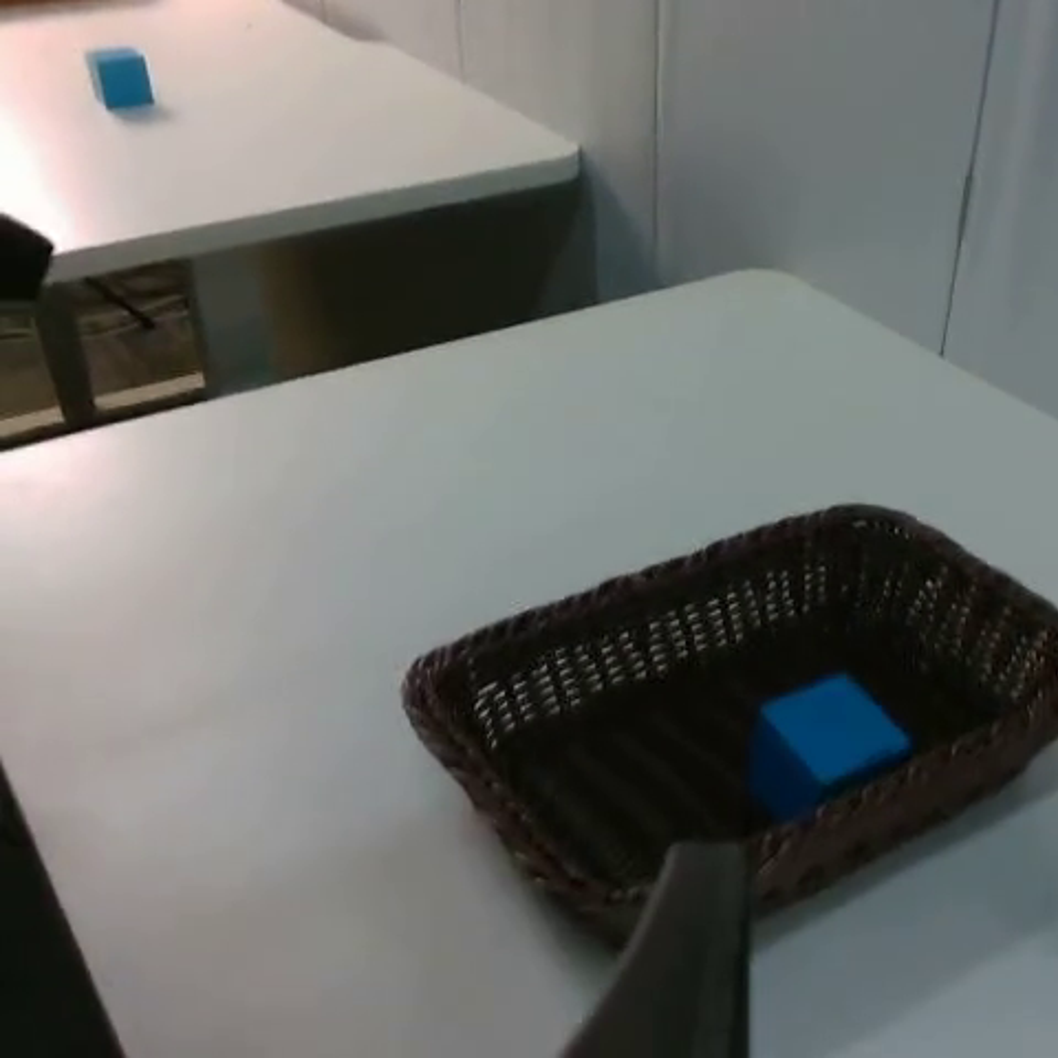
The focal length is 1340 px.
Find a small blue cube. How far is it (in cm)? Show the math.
Position in the image: (122, 80)
Opposite edges: (94, 87), (148, 74)
Size in the image = √((148 - 94)² + (87 - 74)²) = 56 px
Physical size ≈ 5.5 cm
Distance from the camera = focal length × physical size / size in the image = 1340 × 5.5 / 56 = 131.6 cm
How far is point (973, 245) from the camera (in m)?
0.961
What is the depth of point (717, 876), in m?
0.106
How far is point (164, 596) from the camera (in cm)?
74.0
